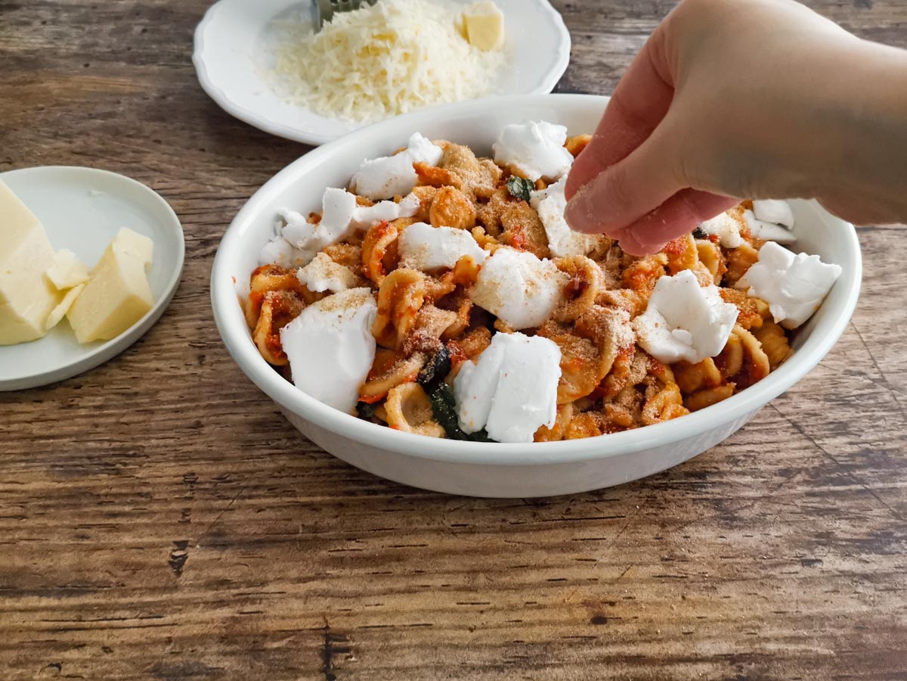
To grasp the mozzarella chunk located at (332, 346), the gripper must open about 1.6 inches.
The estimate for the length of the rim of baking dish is 9.2 inches.
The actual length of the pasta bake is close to 9.7 inches.
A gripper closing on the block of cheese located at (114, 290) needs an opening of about 1.3 inches.
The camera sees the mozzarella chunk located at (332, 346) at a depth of 17.6 inches.
